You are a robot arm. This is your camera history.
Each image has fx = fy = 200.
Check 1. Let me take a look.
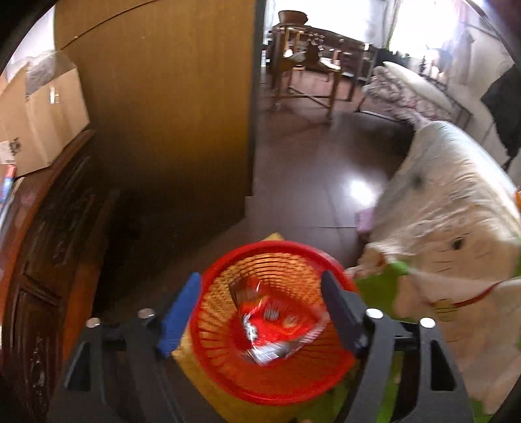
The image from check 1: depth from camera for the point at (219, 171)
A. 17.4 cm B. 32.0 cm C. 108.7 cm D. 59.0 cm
D. 59.0 cm
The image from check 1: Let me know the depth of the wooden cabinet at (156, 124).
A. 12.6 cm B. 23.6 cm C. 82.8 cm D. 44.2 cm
D. 44.2 cm
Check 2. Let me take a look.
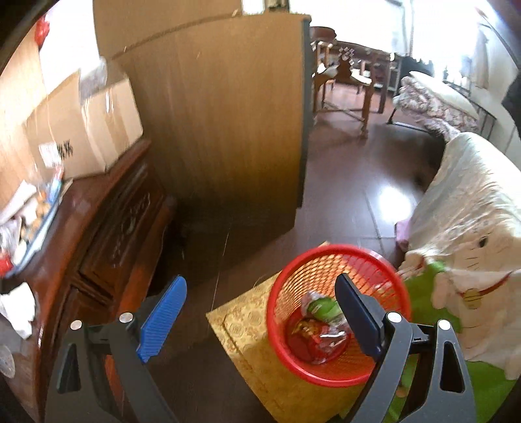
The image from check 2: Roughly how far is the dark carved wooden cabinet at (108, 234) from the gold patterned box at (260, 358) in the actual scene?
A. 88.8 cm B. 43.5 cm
B. 43.5 cm
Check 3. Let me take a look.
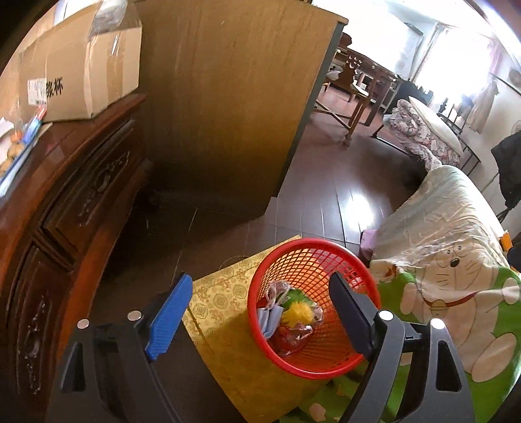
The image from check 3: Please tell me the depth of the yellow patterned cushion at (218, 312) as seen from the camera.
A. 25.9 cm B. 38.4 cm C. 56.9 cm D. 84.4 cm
B. 38.4 cm
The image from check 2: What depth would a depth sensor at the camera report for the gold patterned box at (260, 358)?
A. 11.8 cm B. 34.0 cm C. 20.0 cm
B. 34.0 cm
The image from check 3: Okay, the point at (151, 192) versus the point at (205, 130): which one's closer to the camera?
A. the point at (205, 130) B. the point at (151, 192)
A. the point at (205, 130)
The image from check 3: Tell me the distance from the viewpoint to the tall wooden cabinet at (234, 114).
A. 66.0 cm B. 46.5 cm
B. 46.5 cm
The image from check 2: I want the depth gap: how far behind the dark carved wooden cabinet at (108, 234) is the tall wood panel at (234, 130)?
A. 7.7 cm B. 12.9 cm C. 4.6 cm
B. 12.9 cm
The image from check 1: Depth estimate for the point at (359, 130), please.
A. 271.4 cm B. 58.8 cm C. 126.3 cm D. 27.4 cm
C. 126.3 cm
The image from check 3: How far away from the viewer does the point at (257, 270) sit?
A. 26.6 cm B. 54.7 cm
A. 26.6 cm
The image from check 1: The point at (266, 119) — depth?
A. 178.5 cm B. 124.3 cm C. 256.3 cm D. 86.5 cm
B. 124.3 cm
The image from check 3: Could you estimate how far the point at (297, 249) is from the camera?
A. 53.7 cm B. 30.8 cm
B. 30.8 cm
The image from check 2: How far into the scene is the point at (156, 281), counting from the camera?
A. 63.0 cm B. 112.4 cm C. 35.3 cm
A. 63.0 cm
